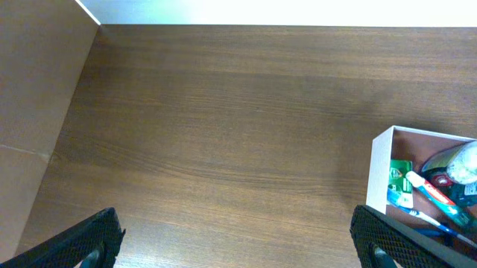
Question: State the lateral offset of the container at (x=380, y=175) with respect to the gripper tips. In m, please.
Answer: Right by 0.251 m

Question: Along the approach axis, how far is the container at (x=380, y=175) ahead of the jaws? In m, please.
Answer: 0.283 m

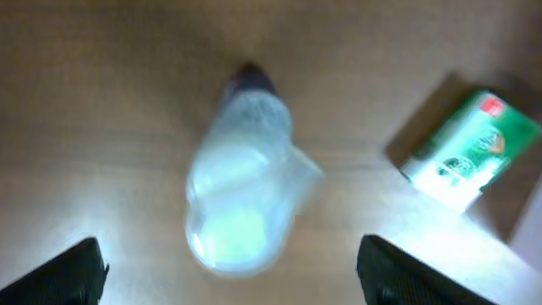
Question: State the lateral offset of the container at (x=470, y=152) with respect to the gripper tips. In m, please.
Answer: Right by 0.182 m

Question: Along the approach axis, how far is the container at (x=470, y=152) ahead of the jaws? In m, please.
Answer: 0.142 m

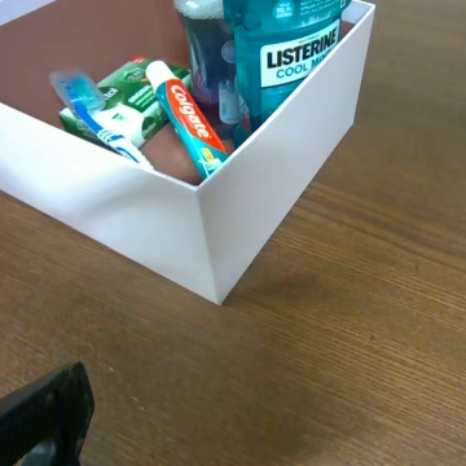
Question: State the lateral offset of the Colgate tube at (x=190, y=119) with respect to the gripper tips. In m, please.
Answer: Left by 0.068 m

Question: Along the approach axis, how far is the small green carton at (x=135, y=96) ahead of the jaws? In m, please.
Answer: 0.240 m

